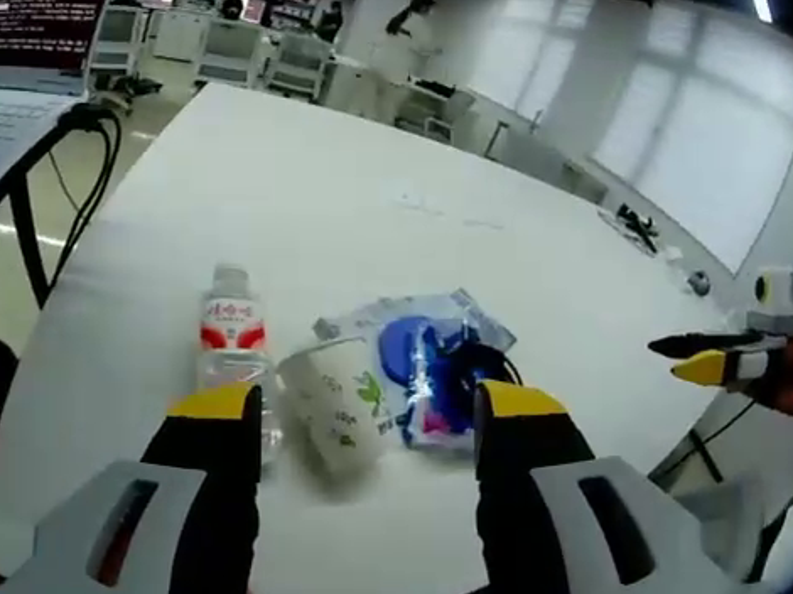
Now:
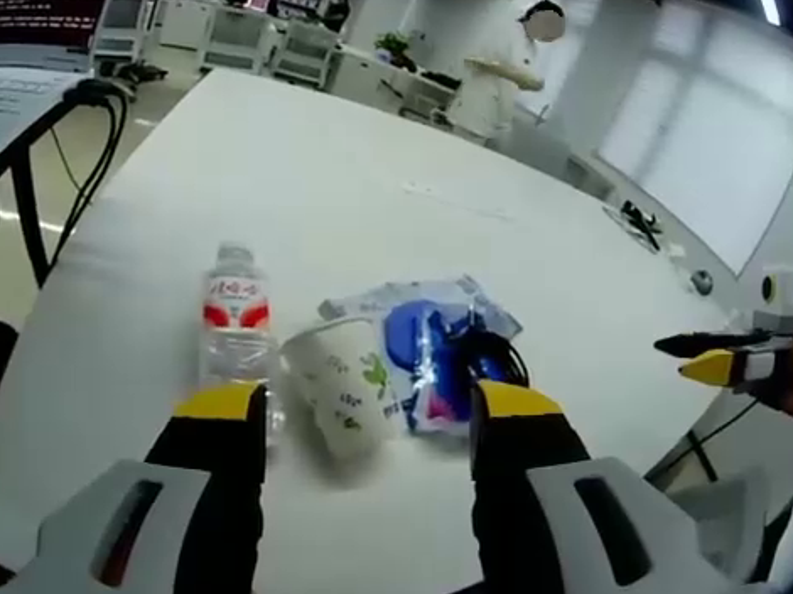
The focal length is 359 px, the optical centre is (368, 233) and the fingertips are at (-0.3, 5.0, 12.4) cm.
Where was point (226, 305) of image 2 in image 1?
[222, 327]
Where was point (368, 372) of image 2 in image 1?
[362, 390]
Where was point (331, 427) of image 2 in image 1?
[327, 445]
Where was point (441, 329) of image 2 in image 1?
[435, 345]
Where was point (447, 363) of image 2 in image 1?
[442, 377]
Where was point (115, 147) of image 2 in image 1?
[112, 167]
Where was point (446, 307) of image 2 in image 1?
[440, 323]
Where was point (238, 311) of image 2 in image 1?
[235, 333]
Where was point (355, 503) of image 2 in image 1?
[352, 516]
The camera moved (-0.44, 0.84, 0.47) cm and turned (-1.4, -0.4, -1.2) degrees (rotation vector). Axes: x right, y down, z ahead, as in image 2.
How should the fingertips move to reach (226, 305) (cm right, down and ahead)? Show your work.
Match in image 1: (222, 327)
Lens distortion: small
With the camera's turn undone = (222, 327) rotated by (1.4, 0.4, 1.2) degrees = (224, 314)
Shift in y = 314 - 305 = 9 px, too small to triangulate
Estimated depth ≈ 22.1 cm
Right of the camera ≈ -9.4 cm
Down from the camera ≈ 4.8 cm
Offset = (right, down, depth) - fingertips = (-9.4, 4.8, 22.1) - (-0.3, 5.0, 12.4) = (-9.1, -0.2, 9.7) cm
Between the fingers? no
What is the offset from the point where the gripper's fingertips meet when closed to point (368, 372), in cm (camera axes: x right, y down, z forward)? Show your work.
Match in image 1: (362, 390)
Lens distortion: small
With the camera's turn undone = (362, 390) rotated by (1.4, 0.4, 1.2) degrees = (361, 380)
Shift in y = 380 - 372 = 8 px, too small to triangulate
Estimated depth ≈ 20.7 cm
Right of the camera ≈ 0.0 cm
Down from the camera ≈ 8.5 cm
Offset = (right, down, depth) - fingertips = (0.0, 8.5, 20.7) - (-0.3, 5.0, 12.4) = (0.3, 3.5, 8.3) cm
Between the fingers? no
